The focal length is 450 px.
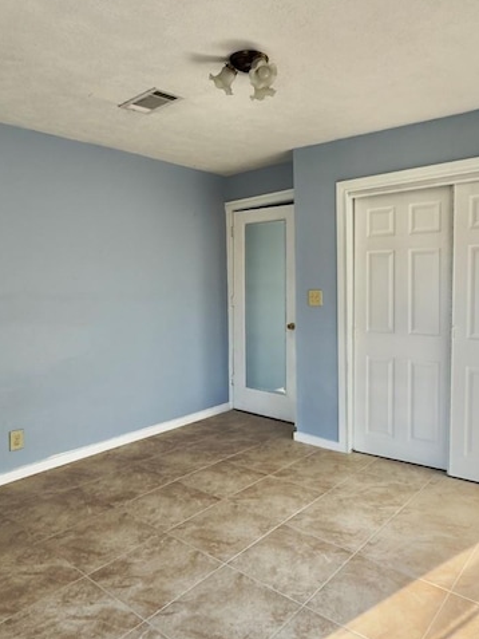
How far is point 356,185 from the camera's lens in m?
3.38

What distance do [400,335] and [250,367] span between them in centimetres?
192

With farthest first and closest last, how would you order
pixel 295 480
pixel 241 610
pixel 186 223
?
pixel 186 223, pixel 295 480, pixel 241 610

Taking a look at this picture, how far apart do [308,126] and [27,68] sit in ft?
5.83

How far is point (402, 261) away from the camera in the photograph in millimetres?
3310

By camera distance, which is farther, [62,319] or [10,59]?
[62,319]

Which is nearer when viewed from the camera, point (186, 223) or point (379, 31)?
point (379, 31)

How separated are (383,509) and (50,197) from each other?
10.6 ft

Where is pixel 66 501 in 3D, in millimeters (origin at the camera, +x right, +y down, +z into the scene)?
(-1108, 1182, 3041)

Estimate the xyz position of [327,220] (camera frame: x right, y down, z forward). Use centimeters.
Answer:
(72, -80, 358)

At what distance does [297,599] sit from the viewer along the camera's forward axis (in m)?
1.99

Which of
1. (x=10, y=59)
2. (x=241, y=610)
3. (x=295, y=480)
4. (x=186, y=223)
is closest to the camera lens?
(x=241, y=610)

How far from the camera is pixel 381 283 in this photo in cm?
342

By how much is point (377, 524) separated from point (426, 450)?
3.14 feet

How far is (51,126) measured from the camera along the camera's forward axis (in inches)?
132

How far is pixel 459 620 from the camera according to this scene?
1815 mm

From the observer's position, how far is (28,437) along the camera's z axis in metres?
3.49

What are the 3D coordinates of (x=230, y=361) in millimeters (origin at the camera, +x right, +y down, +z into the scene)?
(-68, 453, 5004)

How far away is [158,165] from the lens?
422cm

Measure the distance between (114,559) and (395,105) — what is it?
3082 mm

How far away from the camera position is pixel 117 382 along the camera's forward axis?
158 inches

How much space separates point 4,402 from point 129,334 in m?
1.11
